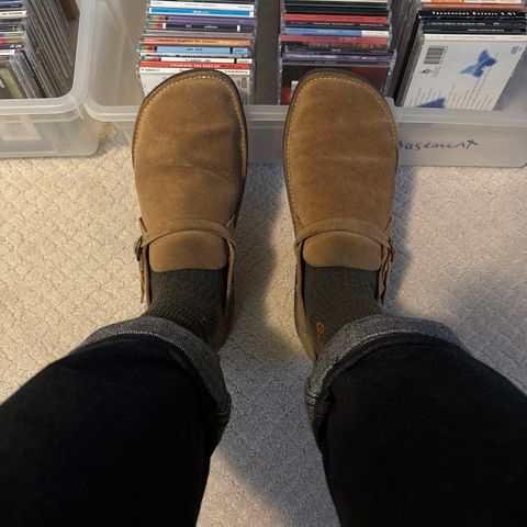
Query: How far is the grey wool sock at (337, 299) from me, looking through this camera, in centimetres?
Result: Roughly 74.2 cm.
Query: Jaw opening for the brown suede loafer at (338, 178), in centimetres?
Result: I'd say 10.3 cm.
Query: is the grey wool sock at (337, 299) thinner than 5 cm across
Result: no
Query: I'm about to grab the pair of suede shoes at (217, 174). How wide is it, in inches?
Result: 9.7 in, roughly.
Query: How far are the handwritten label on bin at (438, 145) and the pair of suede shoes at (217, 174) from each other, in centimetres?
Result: It comes to 22.4 cm.
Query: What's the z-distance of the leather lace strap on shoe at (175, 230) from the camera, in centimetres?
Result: Around 75.9 cm.
